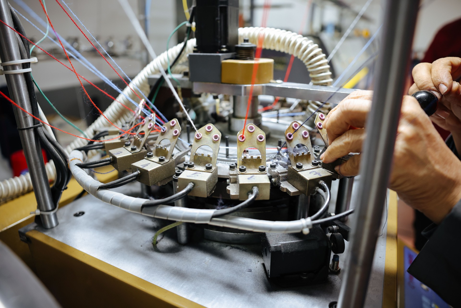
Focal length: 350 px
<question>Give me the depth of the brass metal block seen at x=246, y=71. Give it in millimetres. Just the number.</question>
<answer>518</answer>
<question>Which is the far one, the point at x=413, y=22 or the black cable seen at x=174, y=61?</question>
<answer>black cable seen at x=174, y=61</answer>
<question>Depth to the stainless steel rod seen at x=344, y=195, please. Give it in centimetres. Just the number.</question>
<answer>48.1</answer>
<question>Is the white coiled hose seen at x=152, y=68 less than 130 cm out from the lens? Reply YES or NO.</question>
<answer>YES.</answer>
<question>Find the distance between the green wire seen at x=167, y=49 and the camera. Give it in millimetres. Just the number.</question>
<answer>627</answer>
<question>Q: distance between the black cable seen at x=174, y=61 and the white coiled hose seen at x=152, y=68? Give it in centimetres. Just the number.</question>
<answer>4.6</answer>
